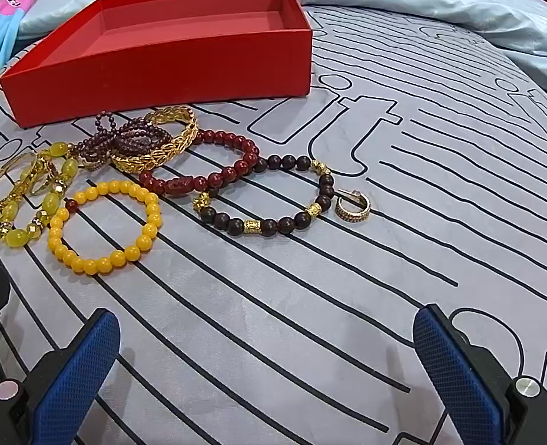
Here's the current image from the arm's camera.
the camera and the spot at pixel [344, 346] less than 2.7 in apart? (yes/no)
no
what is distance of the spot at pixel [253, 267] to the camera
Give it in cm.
16.0 cm
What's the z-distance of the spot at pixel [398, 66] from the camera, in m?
0.291 m
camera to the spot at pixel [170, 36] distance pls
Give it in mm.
356 mm
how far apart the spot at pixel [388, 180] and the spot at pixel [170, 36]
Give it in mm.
302 mm
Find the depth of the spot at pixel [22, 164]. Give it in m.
0.216 m
